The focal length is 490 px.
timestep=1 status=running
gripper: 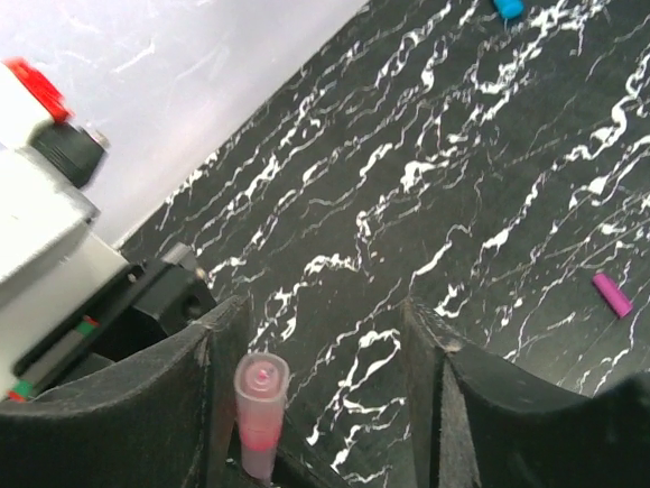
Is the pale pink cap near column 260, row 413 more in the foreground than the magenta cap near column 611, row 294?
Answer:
yes
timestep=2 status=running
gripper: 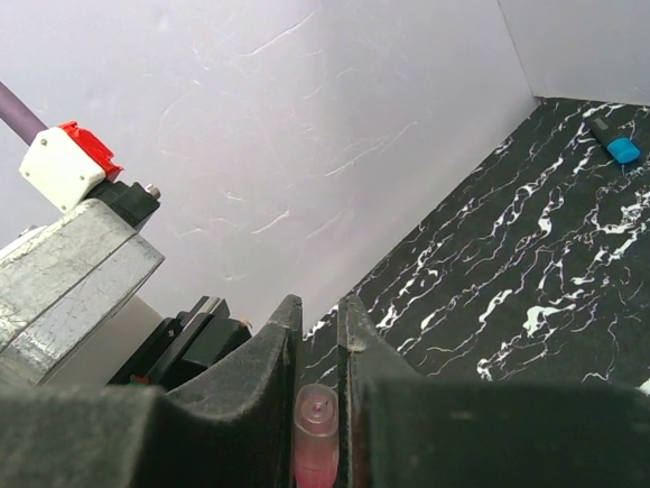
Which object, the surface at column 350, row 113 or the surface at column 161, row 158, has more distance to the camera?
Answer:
I think the surface at column 350, row 113.
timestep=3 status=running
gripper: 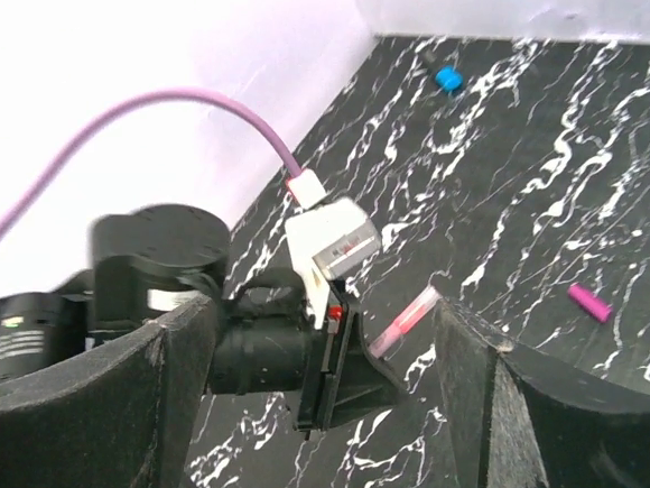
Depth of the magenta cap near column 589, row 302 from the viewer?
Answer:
42.1 centimetres or so.
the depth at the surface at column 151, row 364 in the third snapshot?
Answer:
That's 10.3 centimetres.
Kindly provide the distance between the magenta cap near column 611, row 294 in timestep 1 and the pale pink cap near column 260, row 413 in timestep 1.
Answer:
Somewhere around 38.4 centimetres.
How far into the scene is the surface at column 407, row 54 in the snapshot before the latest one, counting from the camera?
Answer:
68.2 centimetres, roughly.
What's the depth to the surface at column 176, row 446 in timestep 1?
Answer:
Around 8.2 centimetres.
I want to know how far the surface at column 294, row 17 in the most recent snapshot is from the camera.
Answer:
That's 76.4 centimetres.
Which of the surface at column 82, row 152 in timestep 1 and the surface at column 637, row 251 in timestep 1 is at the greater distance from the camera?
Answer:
The surface at column 637, row 251 in timestep 1 is further away.
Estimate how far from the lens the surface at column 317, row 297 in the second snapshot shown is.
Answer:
Approximately 71.7 centimetres.
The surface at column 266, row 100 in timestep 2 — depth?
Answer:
Roughly 61.2 centimetres.
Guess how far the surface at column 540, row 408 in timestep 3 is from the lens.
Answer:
Maybe 6.9 centimetres.
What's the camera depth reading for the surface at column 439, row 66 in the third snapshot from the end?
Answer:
Its depth is about 59.9 centimetres.
